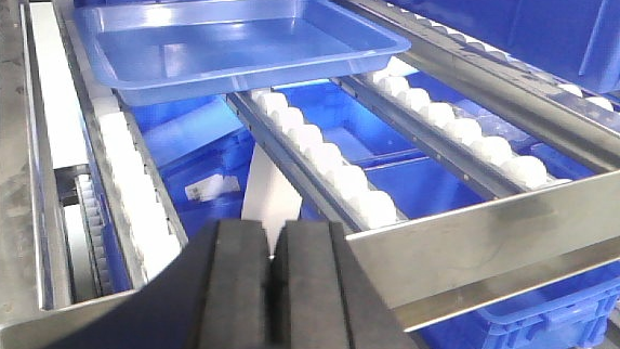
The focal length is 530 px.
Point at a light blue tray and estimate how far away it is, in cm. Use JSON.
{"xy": [236, 41], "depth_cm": 65.8}
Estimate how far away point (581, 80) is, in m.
0.577
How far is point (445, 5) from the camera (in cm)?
73.6
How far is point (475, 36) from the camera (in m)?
0.686
